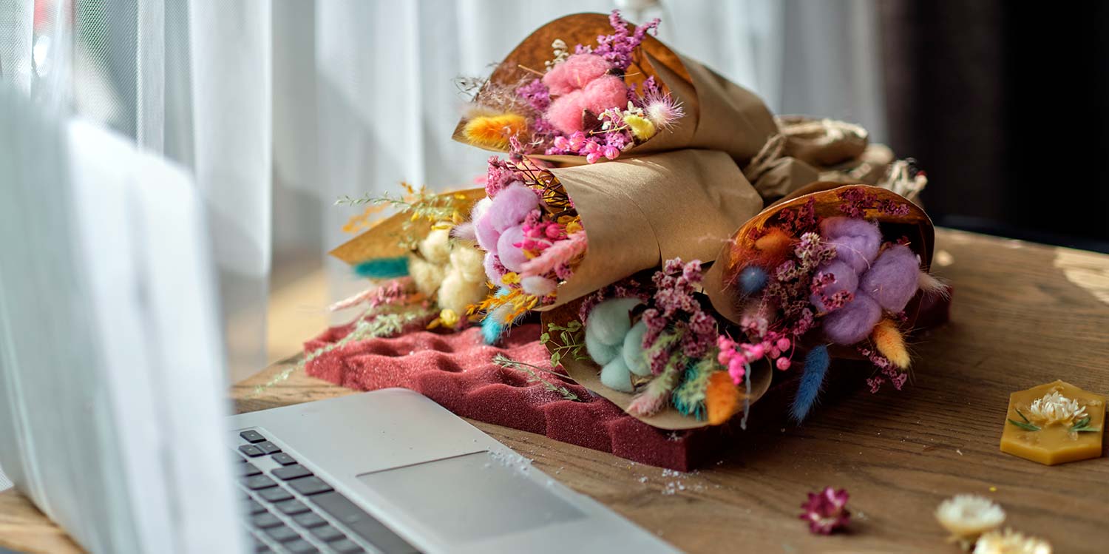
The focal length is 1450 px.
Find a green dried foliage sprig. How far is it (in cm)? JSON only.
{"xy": [361, 331], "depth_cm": 82.6}
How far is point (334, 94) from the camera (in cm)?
108.6
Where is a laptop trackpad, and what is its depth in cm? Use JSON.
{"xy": [472, 496], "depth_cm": 63.9}
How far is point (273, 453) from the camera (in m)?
0.676
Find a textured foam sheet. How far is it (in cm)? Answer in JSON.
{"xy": [531, 403], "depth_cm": 72.1}
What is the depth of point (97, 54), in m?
0.809
